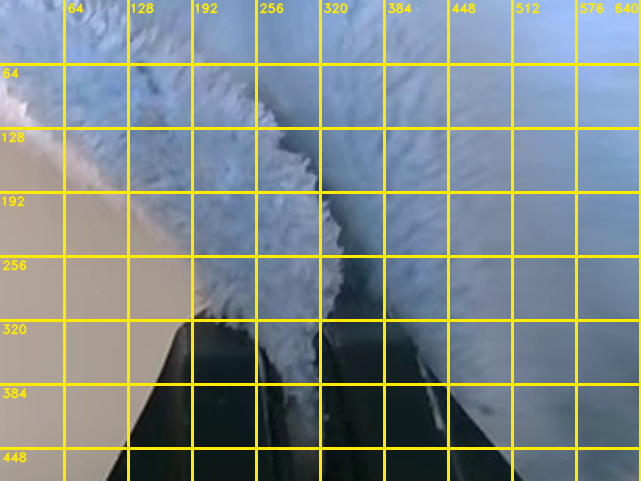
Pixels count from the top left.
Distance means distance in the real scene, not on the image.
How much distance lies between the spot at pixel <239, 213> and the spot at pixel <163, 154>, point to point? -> about 1.1 cm
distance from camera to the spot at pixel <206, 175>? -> about 8.9 cm
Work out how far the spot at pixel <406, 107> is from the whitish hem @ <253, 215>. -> about 2.2 cm
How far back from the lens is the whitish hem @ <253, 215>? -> about 8.6 cm
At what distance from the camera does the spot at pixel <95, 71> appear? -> about 9.4 cm
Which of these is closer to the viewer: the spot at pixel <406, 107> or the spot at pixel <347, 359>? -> the spot at pixel <347, 359>
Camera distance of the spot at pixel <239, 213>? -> about 8.6 cm
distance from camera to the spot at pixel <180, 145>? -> about 9.0 cm
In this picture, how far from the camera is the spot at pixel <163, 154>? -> about 9.0 cm
